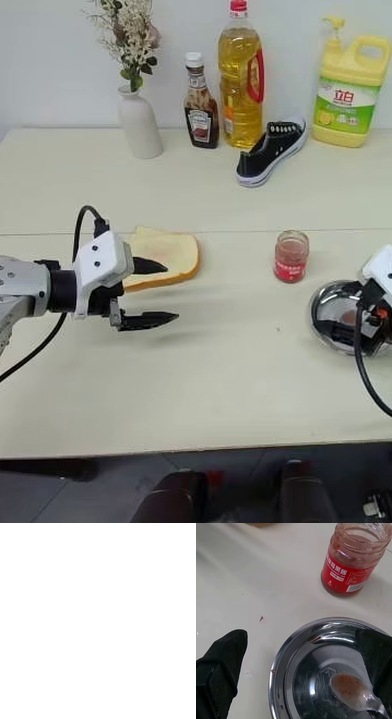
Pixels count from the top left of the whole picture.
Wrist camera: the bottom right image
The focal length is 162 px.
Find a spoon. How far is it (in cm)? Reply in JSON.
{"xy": [352, 688], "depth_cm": 16.0}
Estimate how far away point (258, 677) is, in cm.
17.0
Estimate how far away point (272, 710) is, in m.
0.133
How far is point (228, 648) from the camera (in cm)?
7.6
